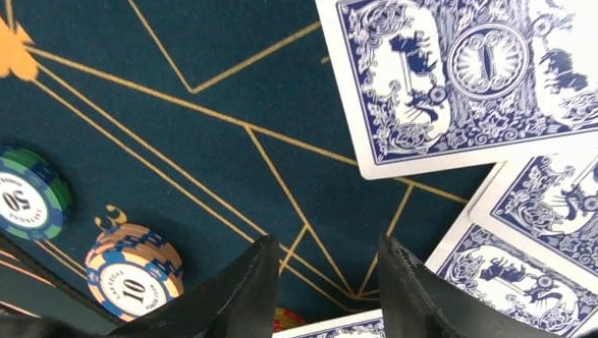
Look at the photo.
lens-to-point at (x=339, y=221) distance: 6.5 inches.
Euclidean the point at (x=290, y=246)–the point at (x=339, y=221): 1.0 inches.
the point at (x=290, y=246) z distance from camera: 6.9 inches.
